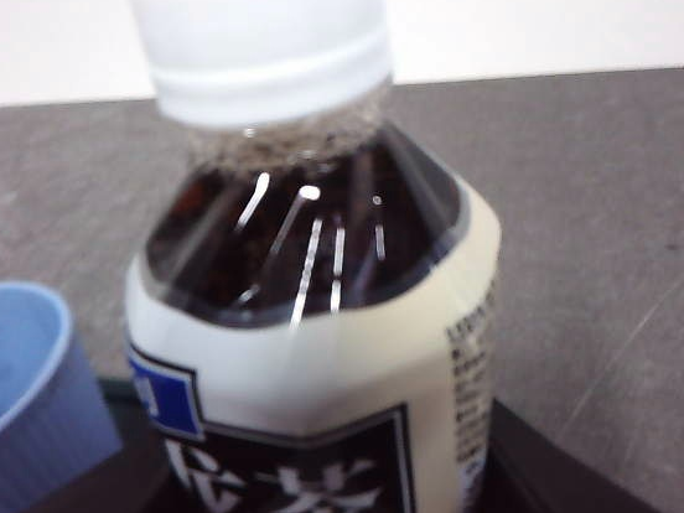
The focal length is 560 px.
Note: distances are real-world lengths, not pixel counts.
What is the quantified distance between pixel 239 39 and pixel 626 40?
0.56 m

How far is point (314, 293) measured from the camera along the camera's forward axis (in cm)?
7.1

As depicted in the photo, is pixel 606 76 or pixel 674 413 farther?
pixel 606 76

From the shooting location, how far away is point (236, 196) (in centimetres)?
7.7

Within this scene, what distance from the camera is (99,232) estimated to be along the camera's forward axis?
0.42 meters

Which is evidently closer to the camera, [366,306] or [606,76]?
[366,306]

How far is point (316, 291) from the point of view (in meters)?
0.07

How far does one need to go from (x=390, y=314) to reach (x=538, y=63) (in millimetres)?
546

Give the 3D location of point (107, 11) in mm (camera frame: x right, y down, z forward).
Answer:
(-250, -261, 591)

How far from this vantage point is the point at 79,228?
42.5 centimetres

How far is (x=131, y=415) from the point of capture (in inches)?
10.81

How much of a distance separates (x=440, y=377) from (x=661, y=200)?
13.84 inches

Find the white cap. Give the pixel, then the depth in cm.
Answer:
(258, 34), 6.8 cm

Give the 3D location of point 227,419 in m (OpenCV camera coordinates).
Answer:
(-0.014, 0.020, 0.070)

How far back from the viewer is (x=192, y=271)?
74 millimetres

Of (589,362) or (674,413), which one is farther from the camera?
(589,362)

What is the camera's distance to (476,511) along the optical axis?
0.09 metres

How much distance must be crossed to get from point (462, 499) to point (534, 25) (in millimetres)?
535
